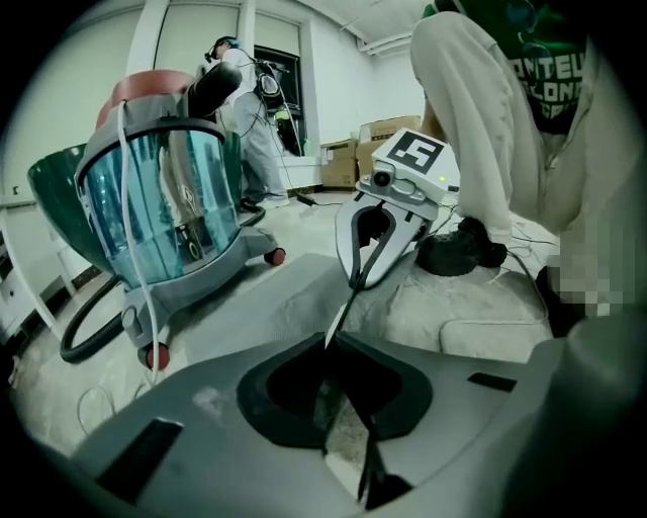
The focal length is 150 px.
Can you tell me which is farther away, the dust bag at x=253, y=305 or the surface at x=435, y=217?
the dust bag at x=253, y=305

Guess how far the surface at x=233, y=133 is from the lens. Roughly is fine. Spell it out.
sixty-two centimetres

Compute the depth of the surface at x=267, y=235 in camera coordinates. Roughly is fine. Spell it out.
thirty-three centimetres

